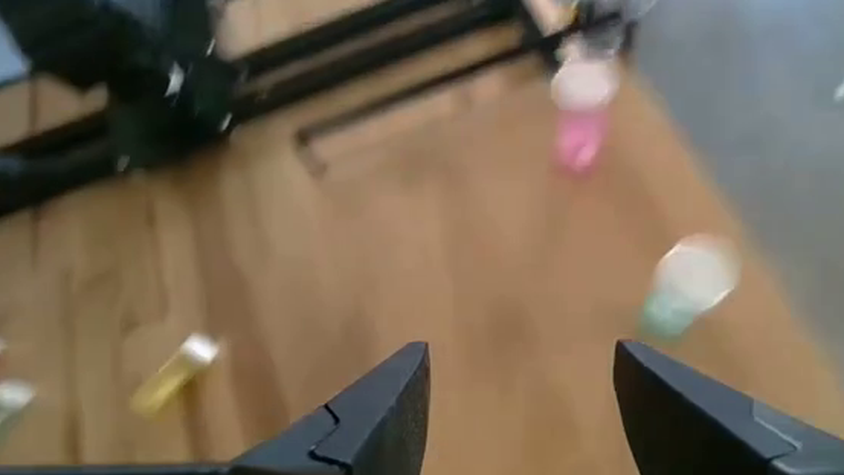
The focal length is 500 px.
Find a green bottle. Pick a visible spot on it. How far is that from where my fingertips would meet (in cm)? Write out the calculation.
Where the fingertips would meet: pixel (531, 360), depth ≈ 10.9 cm
Green bottle: pixel (679, 287), depth ≈ 18.6 cm
Forward = object depth - fingertip depth = 18.6 - 10.9 = 7.7 cm
Right of the fingertips ≈ 6.3 cm
Down from the fingertips ≈ -1.4 cm
Straight-line distance = sqrt(forward^2 + right^2 + down^2) = sqrt(7.7^2 + 6.3^2 + (-1.4)^2) = 10.0 cm
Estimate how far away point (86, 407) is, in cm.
42.0
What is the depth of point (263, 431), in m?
0.40
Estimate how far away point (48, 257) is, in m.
0.48
